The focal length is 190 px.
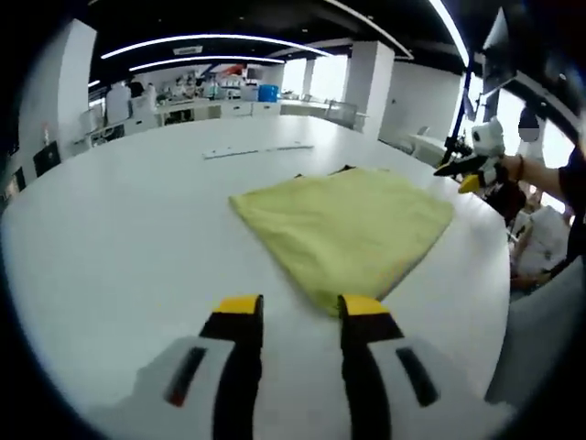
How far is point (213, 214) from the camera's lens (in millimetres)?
219

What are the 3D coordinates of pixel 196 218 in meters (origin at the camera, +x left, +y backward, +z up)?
(0.123, -0.208, -0.005)

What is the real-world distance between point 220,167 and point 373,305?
336 millimetres

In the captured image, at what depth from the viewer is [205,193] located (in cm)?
25.4

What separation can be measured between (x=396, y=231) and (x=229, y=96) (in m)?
5.816

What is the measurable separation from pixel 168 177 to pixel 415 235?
0.412 m

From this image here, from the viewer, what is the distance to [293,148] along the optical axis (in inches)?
18.83

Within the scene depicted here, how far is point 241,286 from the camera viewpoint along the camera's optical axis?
0.488 feet

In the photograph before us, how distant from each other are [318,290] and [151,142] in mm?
662

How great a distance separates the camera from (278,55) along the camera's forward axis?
5.252m

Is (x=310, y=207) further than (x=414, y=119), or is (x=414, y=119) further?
(x=414, y=119)

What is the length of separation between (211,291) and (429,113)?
538.1 centimetres

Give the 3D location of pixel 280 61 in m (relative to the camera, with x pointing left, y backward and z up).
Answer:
(0.679, -5.382, 5.551)

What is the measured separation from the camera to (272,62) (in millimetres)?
5329

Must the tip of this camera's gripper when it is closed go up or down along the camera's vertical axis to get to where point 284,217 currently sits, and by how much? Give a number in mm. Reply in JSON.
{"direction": "up", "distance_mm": 47}

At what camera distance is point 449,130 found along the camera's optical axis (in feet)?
10.661

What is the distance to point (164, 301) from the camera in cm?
11.8

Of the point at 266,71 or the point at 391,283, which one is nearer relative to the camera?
the point at 391,283

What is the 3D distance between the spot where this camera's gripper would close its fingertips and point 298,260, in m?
0.052

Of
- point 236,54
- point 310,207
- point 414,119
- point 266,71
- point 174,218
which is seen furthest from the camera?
point 266,71

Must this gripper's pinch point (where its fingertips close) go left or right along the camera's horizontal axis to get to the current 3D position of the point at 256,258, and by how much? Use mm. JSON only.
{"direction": "left", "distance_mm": 38}

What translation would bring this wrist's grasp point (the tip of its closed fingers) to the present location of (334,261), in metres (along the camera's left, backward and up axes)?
(-0.037, -0.058, 0.005)

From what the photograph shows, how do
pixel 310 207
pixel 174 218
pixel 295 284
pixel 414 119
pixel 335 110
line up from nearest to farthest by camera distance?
pixel 295 284 → pixel 174 218 → pixel 310 207 → pixel 335 110 → pixel 414 119

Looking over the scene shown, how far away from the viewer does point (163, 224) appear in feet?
0.625

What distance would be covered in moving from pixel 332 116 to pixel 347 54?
11.056 feet

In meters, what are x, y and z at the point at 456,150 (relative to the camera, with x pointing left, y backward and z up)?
(-0.732, -0.639, 0.298)

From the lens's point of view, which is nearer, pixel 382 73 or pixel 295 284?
pixel 295 284
